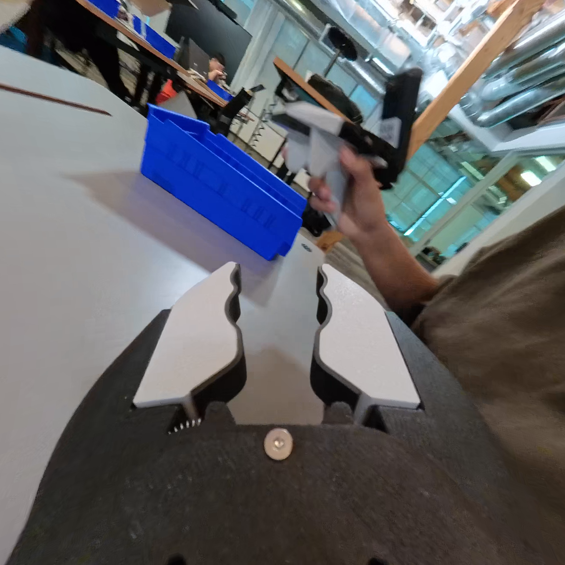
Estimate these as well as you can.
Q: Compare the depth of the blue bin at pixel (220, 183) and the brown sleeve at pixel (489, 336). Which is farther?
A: the blue bin
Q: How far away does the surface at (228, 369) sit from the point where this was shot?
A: ~70 mm
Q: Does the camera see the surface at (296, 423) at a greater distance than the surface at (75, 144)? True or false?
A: false
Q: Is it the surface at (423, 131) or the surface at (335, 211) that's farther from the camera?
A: the surface at (423, 131)
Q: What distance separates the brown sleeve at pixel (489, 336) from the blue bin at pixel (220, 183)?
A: ~405 mm
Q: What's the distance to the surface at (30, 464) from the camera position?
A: ~117 mm
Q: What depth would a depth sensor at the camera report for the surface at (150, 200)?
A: ~359 mm
